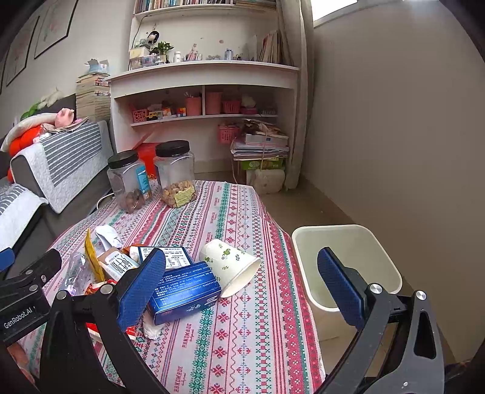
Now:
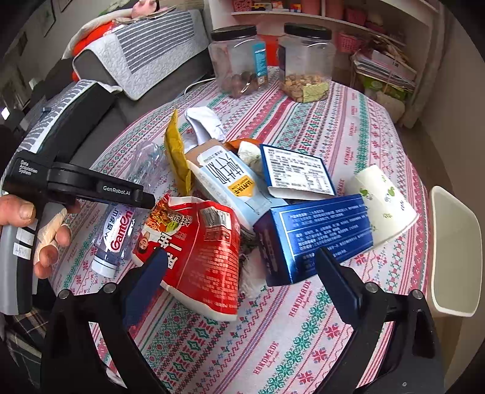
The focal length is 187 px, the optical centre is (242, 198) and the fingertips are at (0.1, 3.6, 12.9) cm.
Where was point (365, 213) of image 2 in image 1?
[209, 271]
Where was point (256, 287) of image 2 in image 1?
[152, 331]
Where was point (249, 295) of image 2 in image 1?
[151, 337]
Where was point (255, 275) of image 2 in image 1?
[149, 323]
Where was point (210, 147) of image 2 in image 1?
[111, 252]
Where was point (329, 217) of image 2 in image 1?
[176, 278]
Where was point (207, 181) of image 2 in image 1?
[111, 273]
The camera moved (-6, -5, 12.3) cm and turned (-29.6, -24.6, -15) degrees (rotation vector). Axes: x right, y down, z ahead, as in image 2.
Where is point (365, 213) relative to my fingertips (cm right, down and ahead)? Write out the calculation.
In image 1: (209, 271)
Lens distortion: too large to triangulate
Depth by eye: about 15.4 cm
Right of the camera: about 12.0 cm
Down from the camera: about 1.5 cm
Offset = (right, down, depth) - fingertips = (12.0, 1.5, 15.4) - (0.1, 3.6, 12.9) = (11.9, -2.1, 2.5) cm
Would closing now pinch that exact spot? no
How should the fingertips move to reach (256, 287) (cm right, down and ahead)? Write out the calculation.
In image 1: (152, 331)
Lens distortion: too large to triangulate
Depth by eye: about 15.7 cm
Right of the camera: about 1.3 cm
Down from the camera: about 8.1 cm
Offset = (right, down, depth) - fingertips = (1.3, 8.1, 15.7) - (0.1, 3.6, 12.9) = (1.2, 4.5, 2.8) cm
Would closing now pinch that exact spot? no
